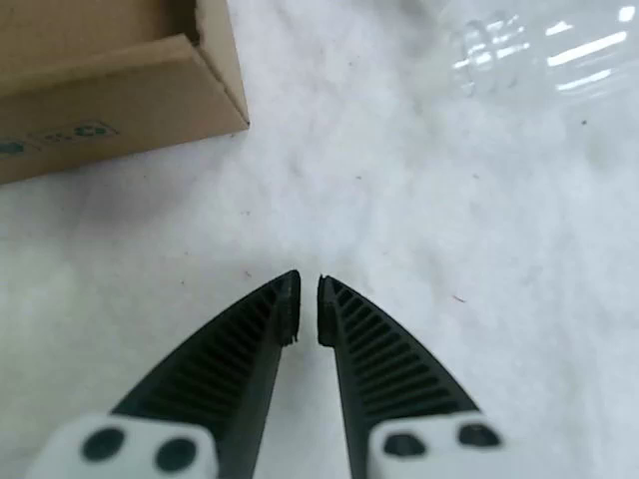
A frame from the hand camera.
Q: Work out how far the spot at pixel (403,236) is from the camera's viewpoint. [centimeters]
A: I'd estimate 16.8 centimeters.
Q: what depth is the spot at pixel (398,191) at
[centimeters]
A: Depth: 17.0 centimeters.
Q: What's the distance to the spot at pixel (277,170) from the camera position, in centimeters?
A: It's 17.1 centimeters away.
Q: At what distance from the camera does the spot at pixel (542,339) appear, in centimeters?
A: I'd say 16.2 centimeters.
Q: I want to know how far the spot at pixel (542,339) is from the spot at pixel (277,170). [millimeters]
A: They're about 115 millimeters apart.
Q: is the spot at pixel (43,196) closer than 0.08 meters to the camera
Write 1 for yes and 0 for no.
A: 0
